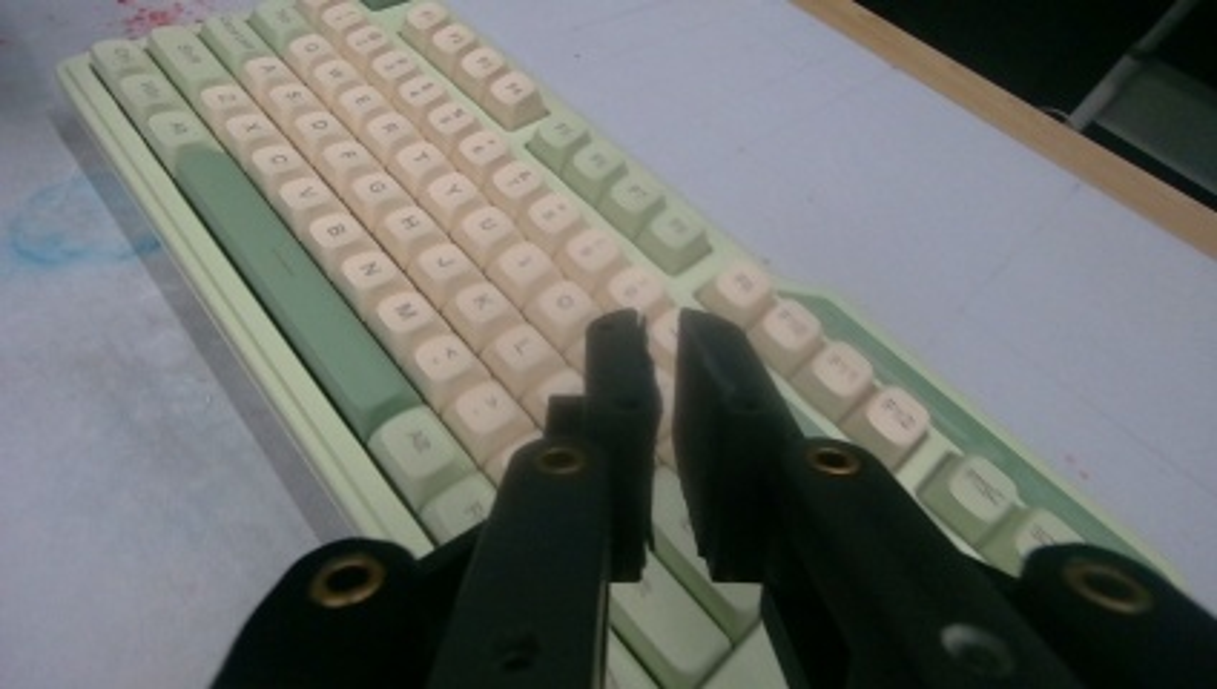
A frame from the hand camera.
If you faced the camera, which of your ears, left or right, would be nearer to the keyboard at column 409, row 222?
Right
If the image is split into two equal columns numbered 0 and 1 from the left, which holds the keyboard at column 409, row 222, column 0 or column 1?
Column 0
Which side of the frame should the arm head for if it wants to touch the green space bar: right or left?
Left
